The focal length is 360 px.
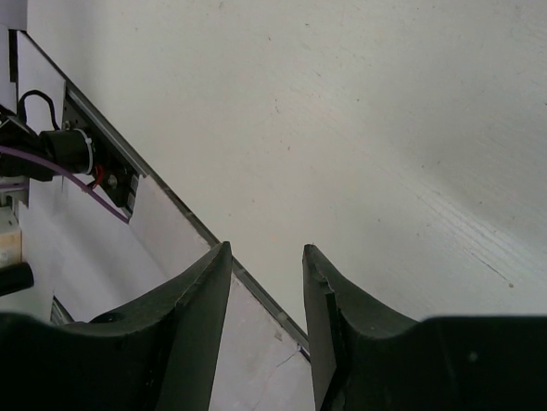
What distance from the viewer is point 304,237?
31.0 cm

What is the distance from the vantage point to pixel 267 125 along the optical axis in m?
0.314

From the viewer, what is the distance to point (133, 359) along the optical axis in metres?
0.052

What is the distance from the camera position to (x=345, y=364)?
61 mm

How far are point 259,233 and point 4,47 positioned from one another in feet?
2.131

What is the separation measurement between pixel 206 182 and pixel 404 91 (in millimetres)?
221

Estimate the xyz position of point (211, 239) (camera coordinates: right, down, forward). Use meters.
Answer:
(-0.066, 0.037, 0.395)

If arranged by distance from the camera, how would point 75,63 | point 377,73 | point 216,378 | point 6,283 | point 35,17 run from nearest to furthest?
1. point 377,73
2. point 216,378
3. point 75,63
4. point 35,17
5. point 6,283

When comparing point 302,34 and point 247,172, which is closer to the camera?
point 302,34

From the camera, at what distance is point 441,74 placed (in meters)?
0.216

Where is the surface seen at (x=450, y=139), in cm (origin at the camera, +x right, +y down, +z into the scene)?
(10.9, -4.0, 22.0)

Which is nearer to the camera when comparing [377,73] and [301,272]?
[377,73]

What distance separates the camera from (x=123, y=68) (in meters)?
0.452

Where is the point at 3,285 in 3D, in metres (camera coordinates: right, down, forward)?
(-0.637, 0.188, 0.859)

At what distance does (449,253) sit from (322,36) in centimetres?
17.7

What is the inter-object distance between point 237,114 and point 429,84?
0.565 ft

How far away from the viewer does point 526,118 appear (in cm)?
19.2

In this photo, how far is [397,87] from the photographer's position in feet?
0.773

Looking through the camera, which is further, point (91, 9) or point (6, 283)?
point (6, 283)

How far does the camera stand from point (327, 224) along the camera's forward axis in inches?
11.46

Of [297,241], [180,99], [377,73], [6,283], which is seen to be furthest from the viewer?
[6,283]

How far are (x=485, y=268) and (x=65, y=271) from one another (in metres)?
0.781

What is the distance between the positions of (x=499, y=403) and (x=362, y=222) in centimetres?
24.5
